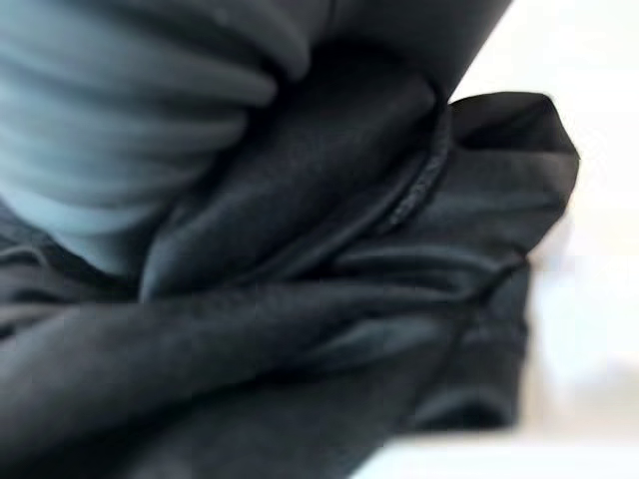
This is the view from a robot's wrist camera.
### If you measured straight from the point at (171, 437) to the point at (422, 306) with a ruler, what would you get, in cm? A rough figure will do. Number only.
6

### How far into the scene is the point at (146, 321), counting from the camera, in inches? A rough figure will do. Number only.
2

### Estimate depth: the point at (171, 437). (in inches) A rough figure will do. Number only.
2

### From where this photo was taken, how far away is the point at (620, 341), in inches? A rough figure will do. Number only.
3

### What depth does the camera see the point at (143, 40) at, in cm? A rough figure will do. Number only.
4

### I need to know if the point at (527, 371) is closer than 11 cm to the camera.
Yes

